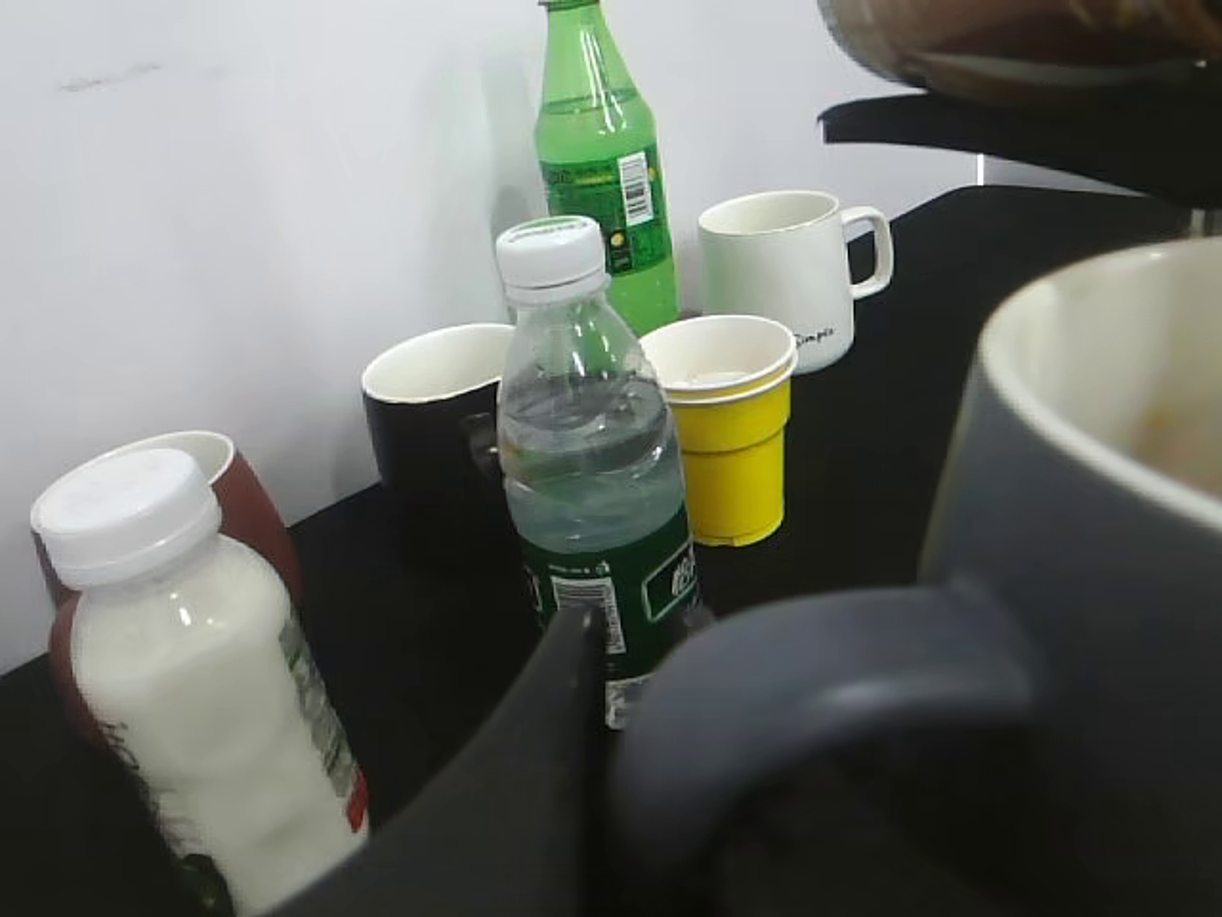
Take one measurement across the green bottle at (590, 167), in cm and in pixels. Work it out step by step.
Actual span ≈ 5.8 cm
Edge pixels: (544, 174), (659, 157)
Span in the image = √((659 - 544)² + (174 - 157)²) = 116 px
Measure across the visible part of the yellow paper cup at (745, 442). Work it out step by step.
Actual span ≈ 10.4 cm
Edge pixels: (712, 316), (770, 536)
Span in the image = √((770 - 712)² + (536 - 316)²) = 228 px
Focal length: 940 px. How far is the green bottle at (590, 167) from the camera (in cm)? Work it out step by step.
Depth = focal length × actual span / span in the image = 940 × 5.8 / 116 = 47.0 cm
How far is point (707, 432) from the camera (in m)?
0.382
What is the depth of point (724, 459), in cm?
39.0
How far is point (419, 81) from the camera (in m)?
0.480
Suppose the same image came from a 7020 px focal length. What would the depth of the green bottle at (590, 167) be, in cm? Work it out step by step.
Depth = focal length × actual span / span in the image = 7020 × 5.8 / 116 = 351.0 cm
